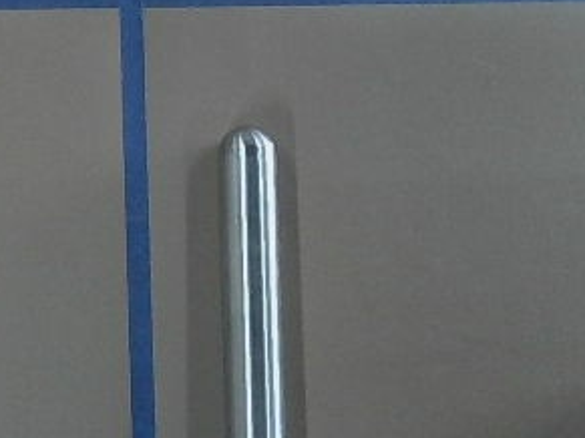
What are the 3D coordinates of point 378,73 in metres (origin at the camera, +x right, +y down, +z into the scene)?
(0.037, -0.063, 0.407)

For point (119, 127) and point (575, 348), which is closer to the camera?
point (119, 127)

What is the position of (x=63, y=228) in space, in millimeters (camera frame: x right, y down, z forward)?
(-94, 4, 379)

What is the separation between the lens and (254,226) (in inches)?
15.23

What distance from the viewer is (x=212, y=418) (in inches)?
15.77

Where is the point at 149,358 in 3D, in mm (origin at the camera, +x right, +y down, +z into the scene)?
(-59, 58, 392)

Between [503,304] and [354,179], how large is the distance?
86 millimetres

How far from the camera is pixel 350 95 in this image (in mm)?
405

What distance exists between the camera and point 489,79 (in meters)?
0.42

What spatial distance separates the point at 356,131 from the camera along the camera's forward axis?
40.7 cm

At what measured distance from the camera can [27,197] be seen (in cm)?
37.4

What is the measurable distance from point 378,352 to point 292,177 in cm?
8.4

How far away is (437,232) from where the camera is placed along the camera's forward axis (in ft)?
1.38

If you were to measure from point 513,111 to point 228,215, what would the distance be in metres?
0.14

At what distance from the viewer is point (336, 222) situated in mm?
408

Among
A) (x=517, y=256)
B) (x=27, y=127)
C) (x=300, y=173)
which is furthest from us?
(x=517, y=256)

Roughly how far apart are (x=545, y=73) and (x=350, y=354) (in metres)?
0.15

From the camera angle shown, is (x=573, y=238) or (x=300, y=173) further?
(x=573, y=238)

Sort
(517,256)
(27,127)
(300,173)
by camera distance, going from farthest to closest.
(517,256) > (300,173) > (27,127)

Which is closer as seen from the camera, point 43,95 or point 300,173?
point 43,95

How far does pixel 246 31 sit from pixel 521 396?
7.85 inches

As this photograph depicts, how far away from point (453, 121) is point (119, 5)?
0.502 ft

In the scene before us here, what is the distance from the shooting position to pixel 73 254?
381 mm
